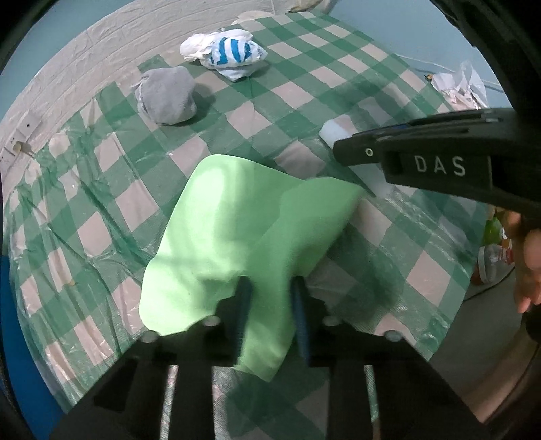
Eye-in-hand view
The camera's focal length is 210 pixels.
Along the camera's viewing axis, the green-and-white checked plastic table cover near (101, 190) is 0.133 m out.
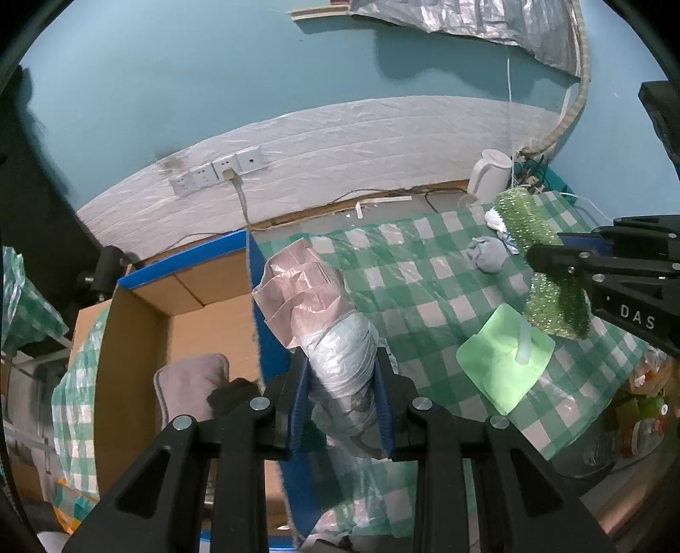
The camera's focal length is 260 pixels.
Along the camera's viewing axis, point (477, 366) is 0.275 m out.
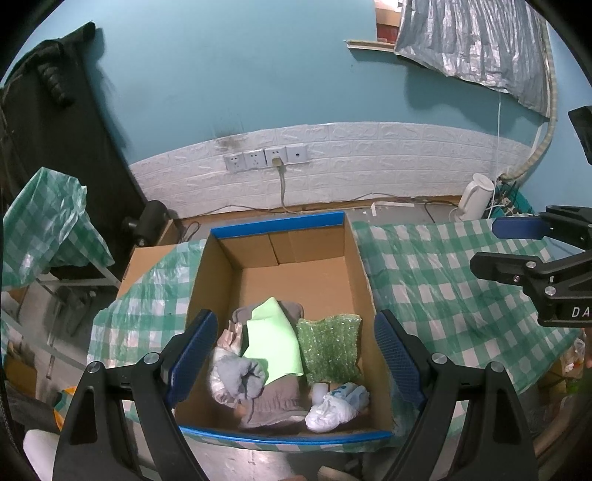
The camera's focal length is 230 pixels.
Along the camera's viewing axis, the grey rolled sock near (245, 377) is 0.230 m out.
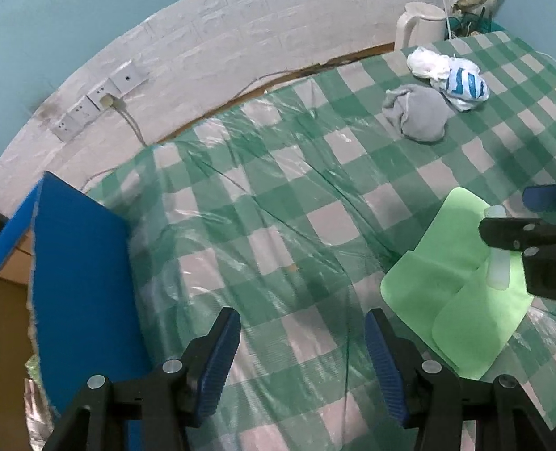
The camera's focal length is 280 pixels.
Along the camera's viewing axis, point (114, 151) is 0.779 m out.
